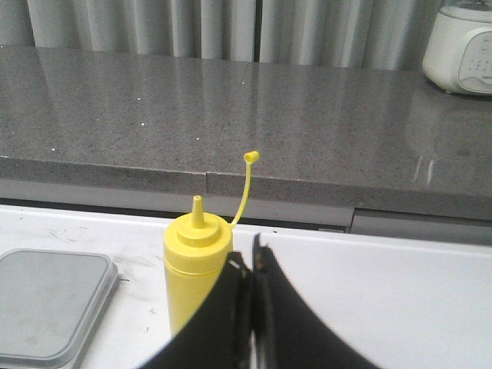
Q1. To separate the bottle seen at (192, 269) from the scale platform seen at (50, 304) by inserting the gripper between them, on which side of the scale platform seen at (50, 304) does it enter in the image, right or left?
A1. right

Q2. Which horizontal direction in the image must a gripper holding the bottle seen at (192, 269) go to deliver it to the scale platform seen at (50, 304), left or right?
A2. left

